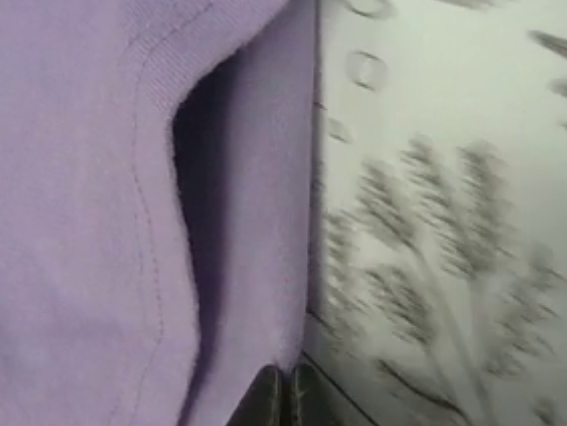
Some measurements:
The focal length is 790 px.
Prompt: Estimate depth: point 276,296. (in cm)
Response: 14.7 centimeters

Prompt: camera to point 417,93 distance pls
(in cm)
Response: 12.7 centimeters

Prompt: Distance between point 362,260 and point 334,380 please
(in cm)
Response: 2.5 centimeters

